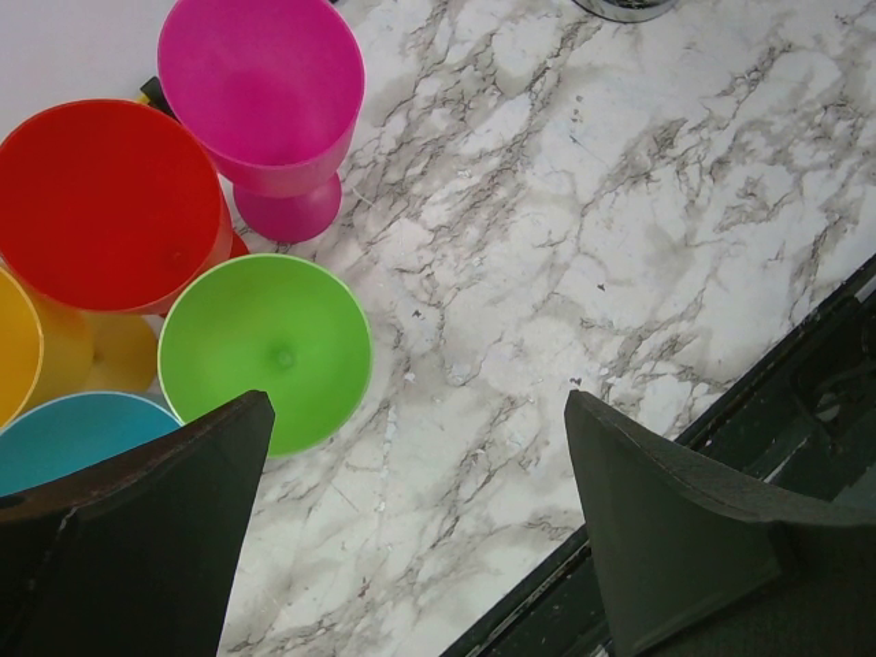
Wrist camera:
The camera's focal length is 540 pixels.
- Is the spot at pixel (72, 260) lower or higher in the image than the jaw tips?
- higher
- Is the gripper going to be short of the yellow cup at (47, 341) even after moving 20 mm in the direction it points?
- yes
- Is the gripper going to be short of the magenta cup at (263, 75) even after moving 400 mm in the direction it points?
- no
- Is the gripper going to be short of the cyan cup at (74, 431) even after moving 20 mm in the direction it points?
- yes
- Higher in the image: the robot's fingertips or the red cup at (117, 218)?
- the red cup at (117, 218)
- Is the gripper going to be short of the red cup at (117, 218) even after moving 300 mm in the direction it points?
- no
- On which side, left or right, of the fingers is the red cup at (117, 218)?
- left
